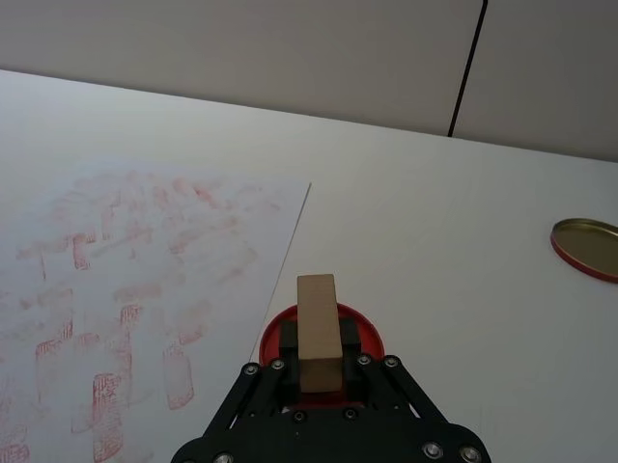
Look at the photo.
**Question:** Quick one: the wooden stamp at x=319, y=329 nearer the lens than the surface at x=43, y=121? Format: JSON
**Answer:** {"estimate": true}

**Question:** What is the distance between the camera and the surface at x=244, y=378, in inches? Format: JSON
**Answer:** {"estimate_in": 5.5}

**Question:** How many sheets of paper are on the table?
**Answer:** One sheet

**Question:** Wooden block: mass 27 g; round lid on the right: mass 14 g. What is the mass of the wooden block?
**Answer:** 27 g

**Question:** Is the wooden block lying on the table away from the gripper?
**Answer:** No, it is held between the gripper's fingers.

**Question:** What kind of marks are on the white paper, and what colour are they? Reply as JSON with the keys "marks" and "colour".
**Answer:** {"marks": "smudged, roughly rectangular prints", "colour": "red"}

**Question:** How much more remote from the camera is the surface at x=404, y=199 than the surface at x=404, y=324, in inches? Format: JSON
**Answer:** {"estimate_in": 3.7}

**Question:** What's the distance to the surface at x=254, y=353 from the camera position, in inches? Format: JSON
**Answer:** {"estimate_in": 8.1}

